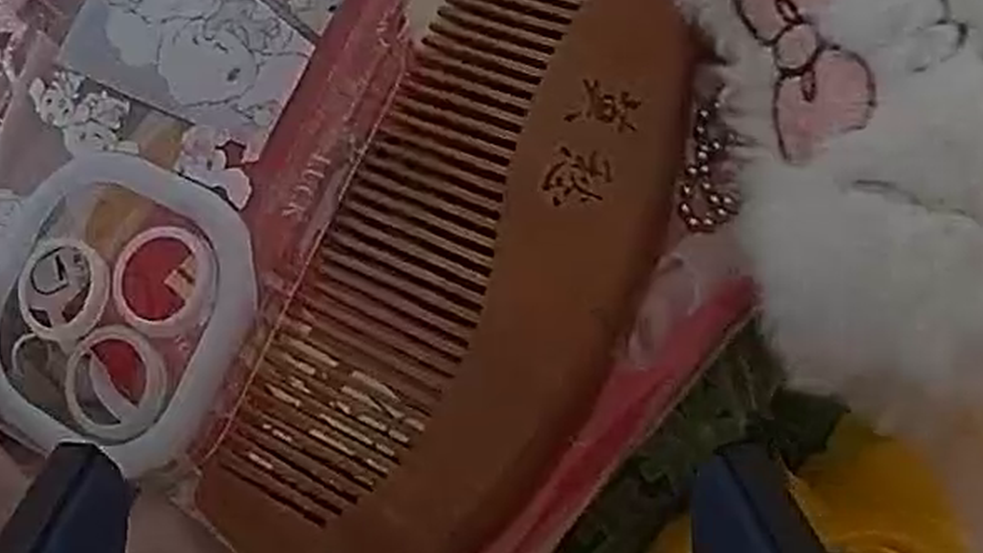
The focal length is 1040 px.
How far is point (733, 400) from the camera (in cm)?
15.3
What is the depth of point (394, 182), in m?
0.17
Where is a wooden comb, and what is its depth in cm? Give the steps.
Location: (468, 218)
Endpoints: (342, 191), (624, 340)
Apparent size = sqrt((624 - 342)^2 + (340 - 191)^2) = 319 px
True size ≈ 5.2 cm
Depth = focal length * true size / apparent size = 1040 * 5.2 / 319 = 17.0 cm
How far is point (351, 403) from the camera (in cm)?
15.9
